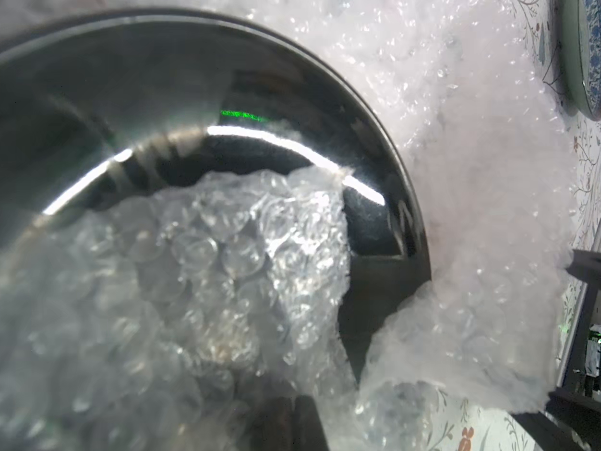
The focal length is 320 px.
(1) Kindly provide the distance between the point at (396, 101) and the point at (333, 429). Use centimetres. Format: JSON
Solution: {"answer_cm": 12.9}
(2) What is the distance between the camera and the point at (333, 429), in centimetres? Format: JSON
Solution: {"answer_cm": 9.6}
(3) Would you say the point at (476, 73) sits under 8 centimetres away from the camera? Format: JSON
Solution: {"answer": false}
